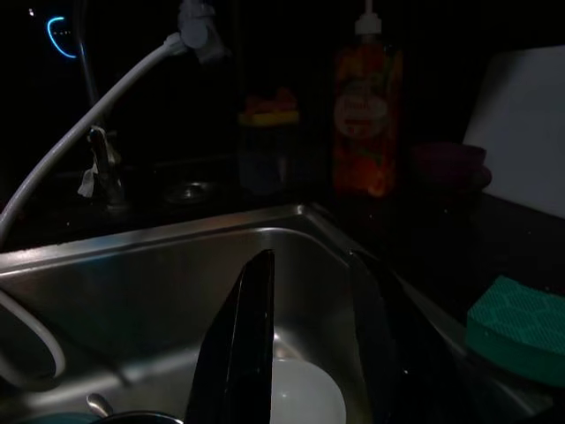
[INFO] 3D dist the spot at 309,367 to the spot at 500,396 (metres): 0.259
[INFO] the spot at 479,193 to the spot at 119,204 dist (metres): 0.505
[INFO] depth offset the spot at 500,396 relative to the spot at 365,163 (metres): -0.266
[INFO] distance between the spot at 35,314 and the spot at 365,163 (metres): 0.457
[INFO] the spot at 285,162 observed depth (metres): 0.531
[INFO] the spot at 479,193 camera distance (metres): 0.496
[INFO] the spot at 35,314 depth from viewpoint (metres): 0.433
